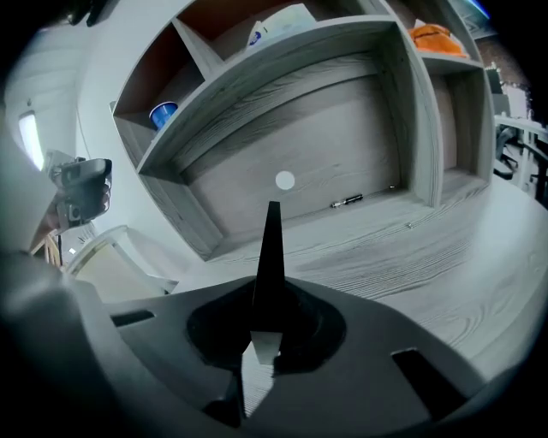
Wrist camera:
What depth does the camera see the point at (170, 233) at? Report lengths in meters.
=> 0.593 meters
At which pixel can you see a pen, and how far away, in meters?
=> (348, 201), 0.315 meters
